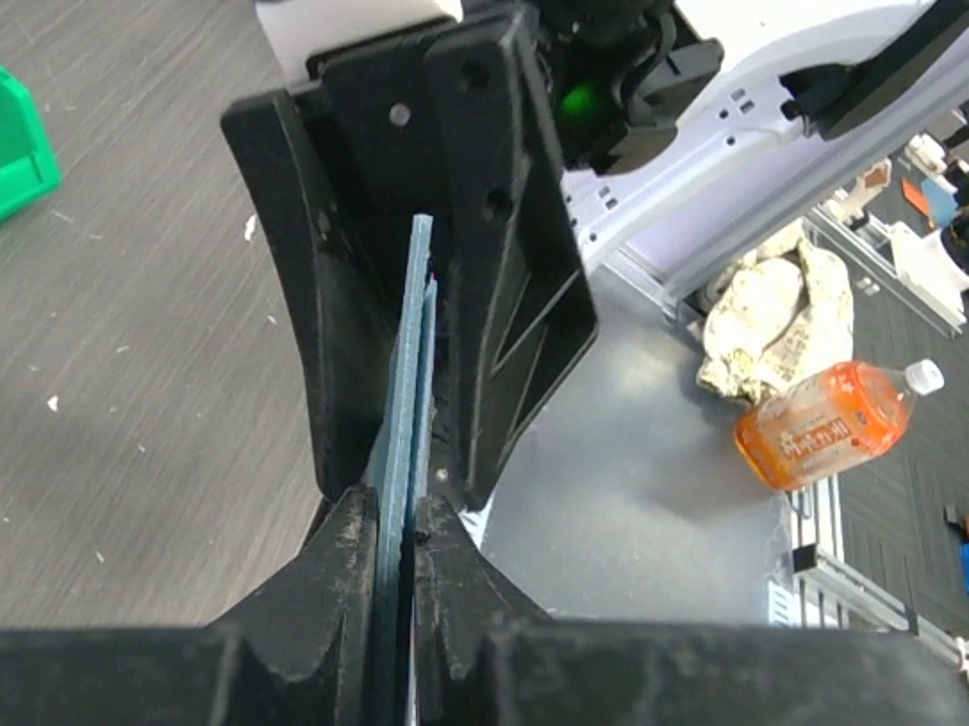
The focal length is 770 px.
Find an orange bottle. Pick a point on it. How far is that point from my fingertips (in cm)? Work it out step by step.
Where the fingertips would meet: pixel (390, 499), depth ≈ 14.9 cm
Orange bottle: pixel (827, 427), depth ≈ 78.7 cm
Ahead = object depth - fingertip depth = 78.7 - 14.9 = 63.8 cm
Right of the fingertips ≈ 43.8 cm
Down from the fingertips ≈ 0.3 cm
Total distance = √(ahead² + right² + down²) = √(63.8² + 43.8² + 0.3²) = 77.4 cm
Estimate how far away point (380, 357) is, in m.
0.245
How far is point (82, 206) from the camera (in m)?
0.575
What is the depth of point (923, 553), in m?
2.813
